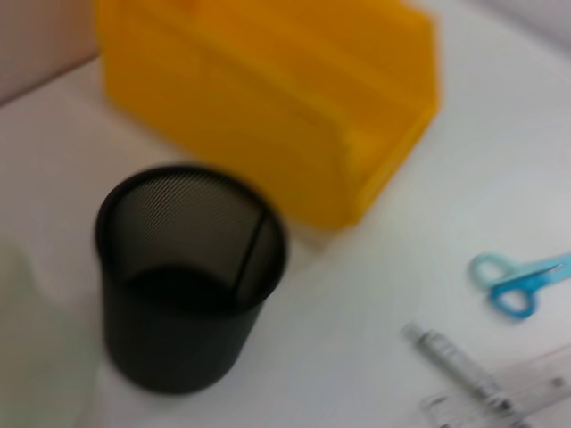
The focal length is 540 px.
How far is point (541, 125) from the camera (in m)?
0.533
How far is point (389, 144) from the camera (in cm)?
43.0
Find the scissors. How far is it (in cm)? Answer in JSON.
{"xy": [517, 281], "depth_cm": 39.9}
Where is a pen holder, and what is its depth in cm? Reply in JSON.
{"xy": [187, 277], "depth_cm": 32.8}
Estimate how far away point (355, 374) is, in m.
0.330
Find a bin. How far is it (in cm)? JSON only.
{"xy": [268, 99], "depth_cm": 31.1}
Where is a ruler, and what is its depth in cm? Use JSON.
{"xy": [508, 392], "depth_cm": 34.7}
